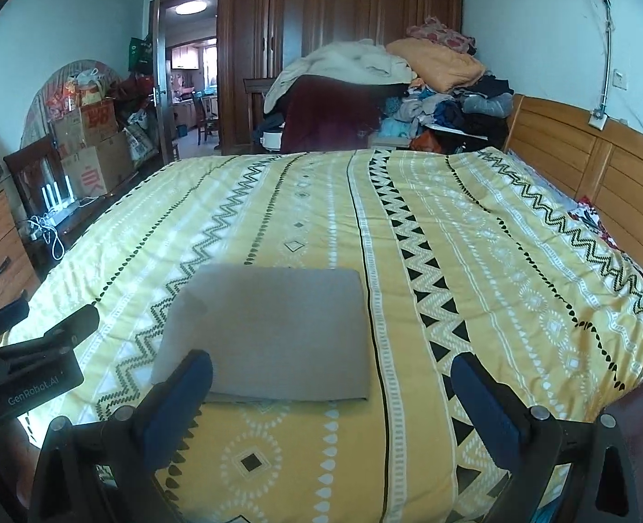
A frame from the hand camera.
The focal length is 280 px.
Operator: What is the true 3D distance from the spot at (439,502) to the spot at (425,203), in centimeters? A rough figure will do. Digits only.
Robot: 89
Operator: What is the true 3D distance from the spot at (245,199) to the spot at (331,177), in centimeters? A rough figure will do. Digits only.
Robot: 38
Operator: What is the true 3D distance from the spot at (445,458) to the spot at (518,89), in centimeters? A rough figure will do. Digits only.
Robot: 192
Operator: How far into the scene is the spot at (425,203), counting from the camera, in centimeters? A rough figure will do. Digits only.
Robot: 93
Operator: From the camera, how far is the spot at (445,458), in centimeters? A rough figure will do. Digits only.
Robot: 28
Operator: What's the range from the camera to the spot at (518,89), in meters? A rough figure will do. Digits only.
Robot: 1.18
